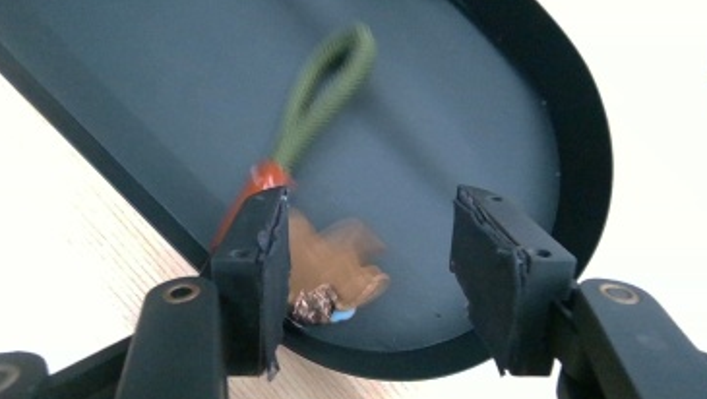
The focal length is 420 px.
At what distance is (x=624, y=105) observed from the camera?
18.9cm

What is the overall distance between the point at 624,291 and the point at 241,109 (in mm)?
145

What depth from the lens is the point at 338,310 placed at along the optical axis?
15.2 cm

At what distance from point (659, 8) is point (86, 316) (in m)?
0.278

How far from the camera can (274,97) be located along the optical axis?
6.81 inches

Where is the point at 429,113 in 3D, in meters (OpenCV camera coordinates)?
(0.031, -0.036, 0.177)

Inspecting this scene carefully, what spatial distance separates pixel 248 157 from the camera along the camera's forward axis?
0.169m

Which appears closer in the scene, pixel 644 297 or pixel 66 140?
pixel 644 297

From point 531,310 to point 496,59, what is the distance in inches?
5.40

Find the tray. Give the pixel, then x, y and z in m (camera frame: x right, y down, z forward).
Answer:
[547,128], at (0.081, -0.030, 0.180)

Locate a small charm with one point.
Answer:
(338,270)

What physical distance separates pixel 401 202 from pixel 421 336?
0.173 feet

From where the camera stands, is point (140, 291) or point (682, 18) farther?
point (682, 18)

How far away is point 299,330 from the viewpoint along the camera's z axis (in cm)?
15.2

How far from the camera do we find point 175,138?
167 mm

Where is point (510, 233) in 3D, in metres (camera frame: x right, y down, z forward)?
(0.029, 0.006, 0.080)

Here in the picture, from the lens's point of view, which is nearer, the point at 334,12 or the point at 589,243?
the point at 589,243

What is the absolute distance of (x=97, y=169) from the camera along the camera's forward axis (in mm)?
162

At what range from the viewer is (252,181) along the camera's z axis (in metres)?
0.167
